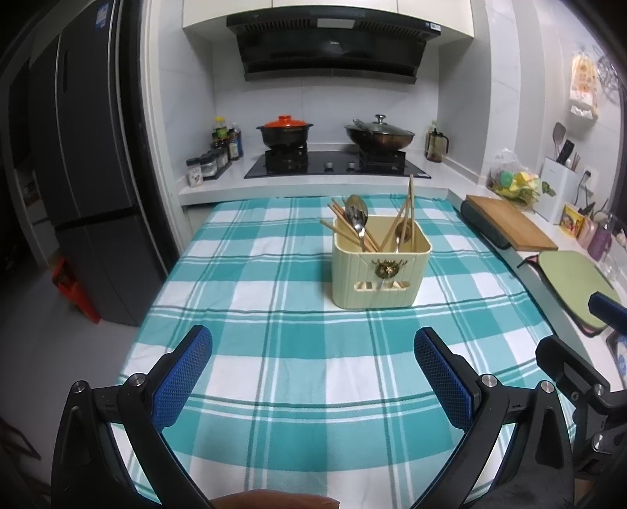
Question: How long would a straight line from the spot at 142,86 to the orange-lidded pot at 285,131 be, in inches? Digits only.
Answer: 23.6

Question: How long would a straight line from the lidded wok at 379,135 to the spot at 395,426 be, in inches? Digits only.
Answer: 37.1

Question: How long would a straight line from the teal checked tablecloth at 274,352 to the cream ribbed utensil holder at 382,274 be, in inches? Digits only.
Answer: 8.2

